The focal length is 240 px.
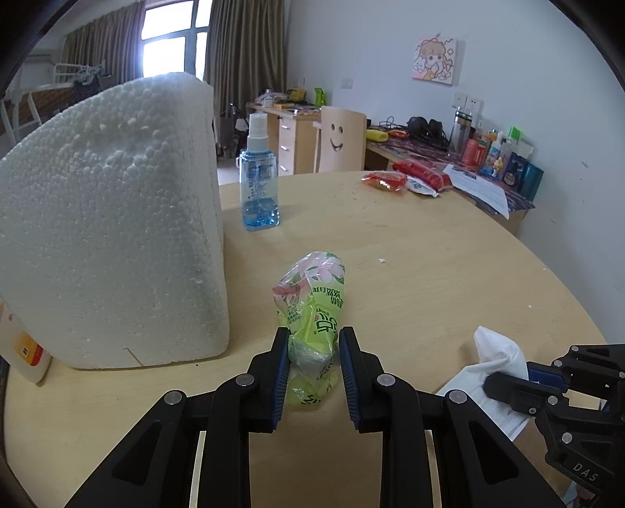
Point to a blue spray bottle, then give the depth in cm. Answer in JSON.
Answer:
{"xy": [259, 183], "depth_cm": 23.6}

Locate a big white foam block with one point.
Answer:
(109,219)

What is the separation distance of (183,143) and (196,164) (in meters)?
0.020

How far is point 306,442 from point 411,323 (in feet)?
0.411

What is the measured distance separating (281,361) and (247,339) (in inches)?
3.15

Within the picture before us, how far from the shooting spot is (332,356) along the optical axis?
0.103 m

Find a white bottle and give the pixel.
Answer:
(22, 351)

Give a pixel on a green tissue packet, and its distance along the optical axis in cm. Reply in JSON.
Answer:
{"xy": [312, 300], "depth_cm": 11.5}

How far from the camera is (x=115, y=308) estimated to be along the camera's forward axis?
0.299 feet

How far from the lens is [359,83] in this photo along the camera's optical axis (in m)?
1.386

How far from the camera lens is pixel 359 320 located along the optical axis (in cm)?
18.6

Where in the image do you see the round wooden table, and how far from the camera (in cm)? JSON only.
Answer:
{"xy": [449, 273], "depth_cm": 24.0}

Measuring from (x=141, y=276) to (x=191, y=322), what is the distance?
41 millimetres

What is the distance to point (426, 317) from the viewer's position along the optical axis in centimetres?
19.2

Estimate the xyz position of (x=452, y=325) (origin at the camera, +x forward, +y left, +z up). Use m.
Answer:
(0.186, -0.123, -0.047)

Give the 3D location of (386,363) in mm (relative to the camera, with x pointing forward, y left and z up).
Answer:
(158, -51, -65)

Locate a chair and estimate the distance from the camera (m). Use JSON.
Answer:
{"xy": [339, 140], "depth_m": 0.841}

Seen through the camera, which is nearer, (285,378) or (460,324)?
(285,378)

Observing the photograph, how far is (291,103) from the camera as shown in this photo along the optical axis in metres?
2.052

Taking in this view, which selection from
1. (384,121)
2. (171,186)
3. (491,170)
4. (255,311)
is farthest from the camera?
(384,121)

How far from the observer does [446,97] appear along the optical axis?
0.849 metres

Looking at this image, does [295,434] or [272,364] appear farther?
[295,434]

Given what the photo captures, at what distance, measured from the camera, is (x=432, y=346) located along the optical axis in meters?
0.170
